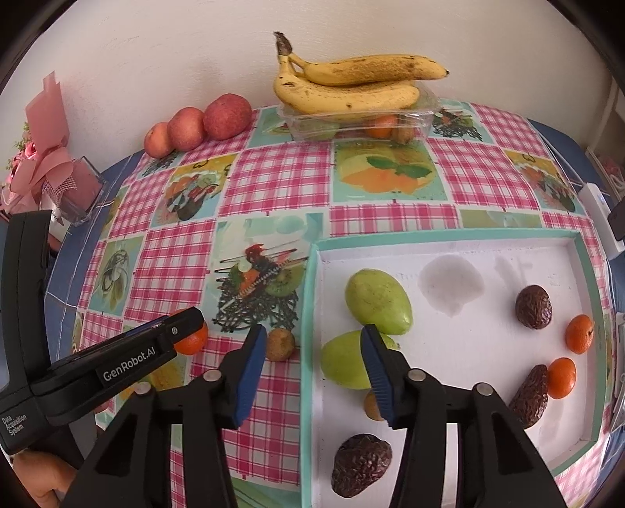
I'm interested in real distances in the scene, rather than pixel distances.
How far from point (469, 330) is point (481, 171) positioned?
18.3 centimetres

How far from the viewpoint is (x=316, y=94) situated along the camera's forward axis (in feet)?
0.683

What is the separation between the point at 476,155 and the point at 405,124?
111mm

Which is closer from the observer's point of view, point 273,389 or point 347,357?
point 347,357

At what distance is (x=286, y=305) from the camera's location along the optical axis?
0.199 metres

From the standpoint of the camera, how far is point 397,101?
0.679 feet

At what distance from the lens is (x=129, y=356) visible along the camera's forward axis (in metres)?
0.083

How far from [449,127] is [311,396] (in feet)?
1.202

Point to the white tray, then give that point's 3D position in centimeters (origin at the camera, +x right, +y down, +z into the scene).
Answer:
(449, 250), at (11.9, -1.6, 18.2)

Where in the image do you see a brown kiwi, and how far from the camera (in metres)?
[280,344], 0.166 metres

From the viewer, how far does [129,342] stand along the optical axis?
0.283 feet

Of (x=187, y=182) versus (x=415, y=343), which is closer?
(x=415, y=343)

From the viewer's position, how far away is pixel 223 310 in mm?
209

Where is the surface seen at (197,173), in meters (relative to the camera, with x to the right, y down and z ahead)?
(-0.164, -0.136, 0.297)

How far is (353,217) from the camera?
21.6cm

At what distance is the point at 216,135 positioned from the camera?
0.311 metres

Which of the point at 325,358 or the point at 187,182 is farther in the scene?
the point at 187,182

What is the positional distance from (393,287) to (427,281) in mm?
49

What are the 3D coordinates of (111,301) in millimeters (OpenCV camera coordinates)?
(-276, 46, 244)
